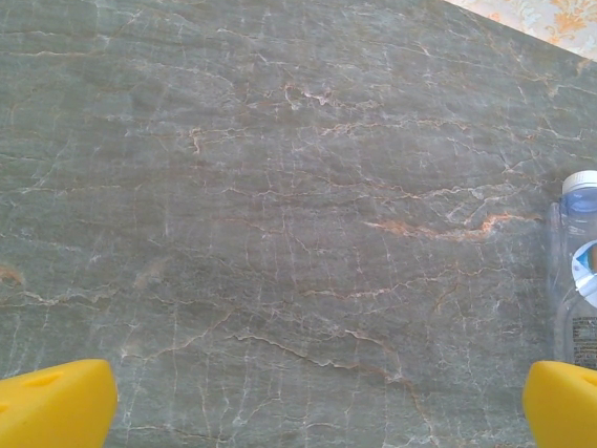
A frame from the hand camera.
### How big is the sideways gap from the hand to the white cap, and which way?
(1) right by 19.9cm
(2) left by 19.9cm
(1)

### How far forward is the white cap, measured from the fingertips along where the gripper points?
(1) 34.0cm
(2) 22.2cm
(2)

